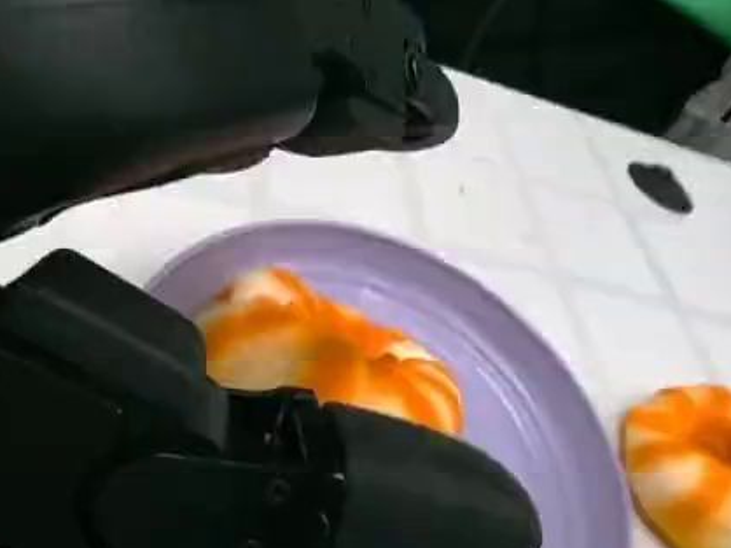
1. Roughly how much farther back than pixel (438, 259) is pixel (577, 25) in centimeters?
Approx. 41.2 centimetres.
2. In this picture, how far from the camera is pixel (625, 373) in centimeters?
Approx. 38.5 centimetres.
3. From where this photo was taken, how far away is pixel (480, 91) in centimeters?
Approx. 57.3 centimetres.
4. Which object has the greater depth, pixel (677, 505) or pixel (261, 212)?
Pixel (261, 212).
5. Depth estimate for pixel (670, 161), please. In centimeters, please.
Approx. 63.0 centimetres.
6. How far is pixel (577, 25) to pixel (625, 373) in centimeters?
Approx. 48.8 centimetres.
